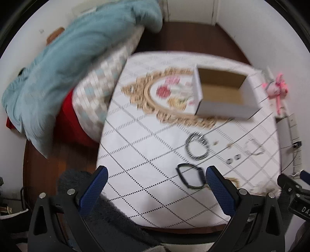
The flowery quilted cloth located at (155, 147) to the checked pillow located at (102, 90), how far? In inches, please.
Somewhere around 10.1 in.

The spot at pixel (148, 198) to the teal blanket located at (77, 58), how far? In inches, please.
Somewhere around 18.2 in.

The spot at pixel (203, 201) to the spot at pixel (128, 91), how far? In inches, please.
Somewhere around 14.3 in.

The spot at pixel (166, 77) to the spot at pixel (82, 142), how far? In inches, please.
Somewhere around 16.8 in.

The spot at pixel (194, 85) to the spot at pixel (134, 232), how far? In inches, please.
Somewhere around 15.7 in.

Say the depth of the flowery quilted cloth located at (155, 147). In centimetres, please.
Depth: 28.0 cm.

